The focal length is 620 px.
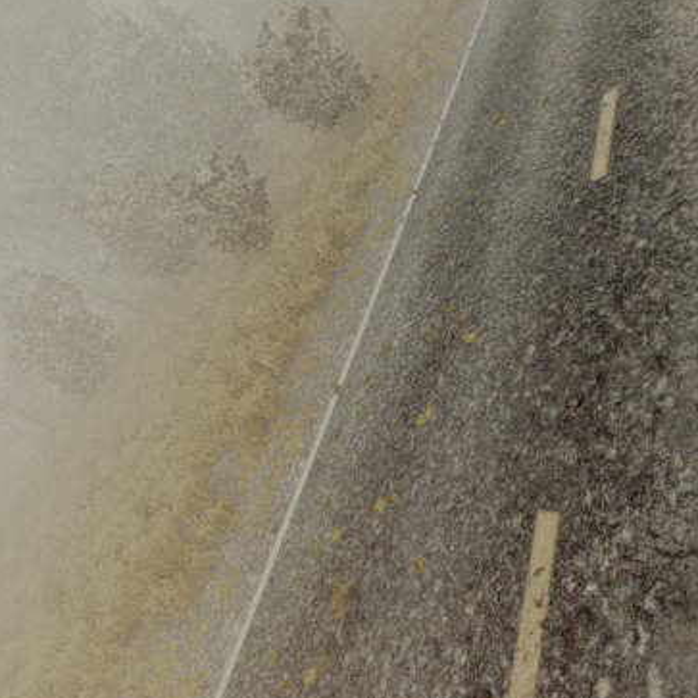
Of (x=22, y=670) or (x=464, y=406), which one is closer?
(x=464, y=406)

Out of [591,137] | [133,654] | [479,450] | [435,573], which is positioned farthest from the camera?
[133,654]

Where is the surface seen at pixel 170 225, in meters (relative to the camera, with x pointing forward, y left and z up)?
(20.50, 6.25, 4.32)

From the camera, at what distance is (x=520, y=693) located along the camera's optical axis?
13.1 feet

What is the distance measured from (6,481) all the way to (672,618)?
27.7 m

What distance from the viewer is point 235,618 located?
24.0 ft

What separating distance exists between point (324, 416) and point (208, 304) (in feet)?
30.0

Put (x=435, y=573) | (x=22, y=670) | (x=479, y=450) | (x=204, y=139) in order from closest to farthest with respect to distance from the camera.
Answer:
1. (x=435, y=573)
2. (x=479, y=450)
3. (x=22, y=670)
4. (x=204, y=139)

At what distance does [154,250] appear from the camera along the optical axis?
20.9 meters

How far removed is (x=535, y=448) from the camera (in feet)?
16.2

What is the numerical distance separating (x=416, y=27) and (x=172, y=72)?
35.2 ft

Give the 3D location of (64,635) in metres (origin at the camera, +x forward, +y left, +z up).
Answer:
(10.72, 4.89, -4.80)

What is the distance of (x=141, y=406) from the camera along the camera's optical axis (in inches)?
665

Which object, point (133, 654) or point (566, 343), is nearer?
point (566, 343)

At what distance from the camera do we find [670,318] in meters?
4.66

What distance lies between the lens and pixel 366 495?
20.8 feet

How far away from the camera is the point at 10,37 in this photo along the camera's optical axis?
20.3m

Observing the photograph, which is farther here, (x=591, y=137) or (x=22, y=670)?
(x=22, y=670)

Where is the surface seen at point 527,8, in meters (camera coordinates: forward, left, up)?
(10.71, -3.18, 6.15)

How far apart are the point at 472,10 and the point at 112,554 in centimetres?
1429

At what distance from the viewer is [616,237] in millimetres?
5555

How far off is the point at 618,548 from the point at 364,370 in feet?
13.9

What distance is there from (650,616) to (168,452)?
10059 mm
